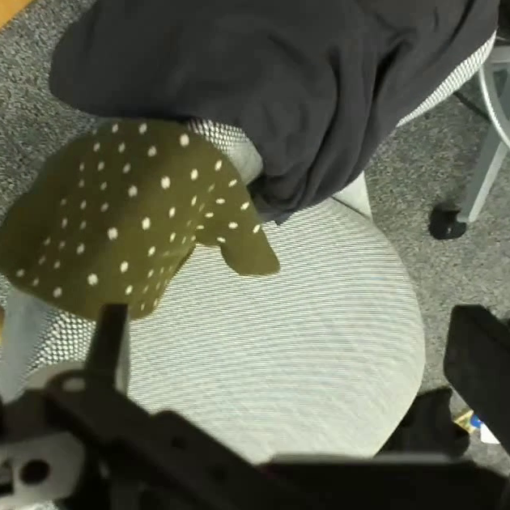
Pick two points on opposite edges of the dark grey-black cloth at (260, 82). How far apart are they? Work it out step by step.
Real span ≈ 20.3 cm
Edge pixels: (49, 82), (441, 82)
Span in the image = 441 - 49 = 392 px
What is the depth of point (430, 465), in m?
0.095
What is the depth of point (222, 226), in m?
0.290
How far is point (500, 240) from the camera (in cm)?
151.6
